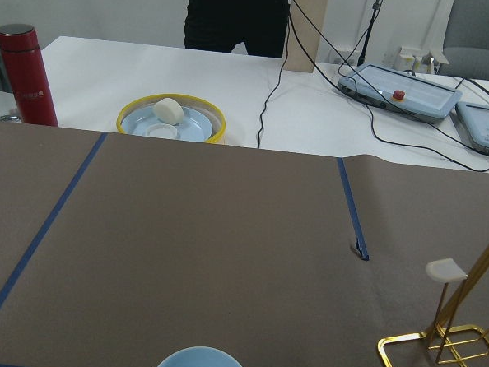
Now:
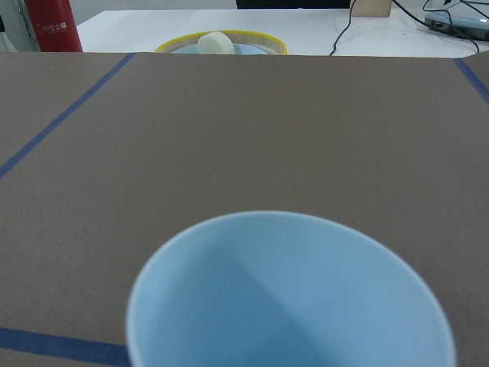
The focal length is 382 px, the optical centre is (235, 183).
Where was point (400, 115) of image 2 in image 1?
[293, 214]
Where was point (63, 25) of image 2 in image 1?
[41, 92]
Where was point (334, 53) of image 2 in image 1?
[264, 115]
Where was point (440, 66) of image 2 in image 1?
[327, 165]
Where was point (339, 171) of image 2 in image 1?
[249, 262]
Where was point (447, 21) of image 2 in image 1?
[353, 89]
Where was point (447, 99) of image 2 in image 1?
[324, 200]
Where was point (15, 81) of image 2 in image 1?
[11, 160]
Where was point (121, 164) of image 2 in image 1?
[110, 252]
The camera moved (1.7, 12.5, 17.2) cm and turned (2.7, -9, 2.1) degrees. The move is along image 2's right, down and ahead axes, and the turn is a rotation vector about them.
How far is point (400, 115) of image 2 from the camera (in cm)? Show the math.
Same point in image 1: (293, 214)
Lens distortion: small
With the camera's turn undone = (293, 214) rotated by (-2.7, 9, -2.1) degrees = (358, 230)
Disparity in y = 230 - 115 = 115 px
Pixels from centre = 230 - 183 = 47 px
Depth = (focal length * move down - pixels from centre * move ahead) / disparity = (382 * 12.5 - 47 * 17.2) / 115 = (4775 - 808.4) / 115 = 3966.6 / 115 = 34.5 cm
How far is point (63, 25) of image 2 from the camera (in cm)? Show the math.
Same point in image 1: (41, 92)
Lens distortion: small
With the camera's turn undone = (41, 92) rotated by (-2.7, 9, -2.1) degrees = (110, 122)
Disparity in y = 122 - 25 = 97 px
Pixels from centre = 122 - 183 = -61 px
Depth = (focal length * move down - pixels from centre * move ahead) / disparity = (382 * 12.5 - (-61) * 17.2) / 97 = (4775 - (-1049.2)) / 97 = 5824.2 / 97 = 60.0 cm
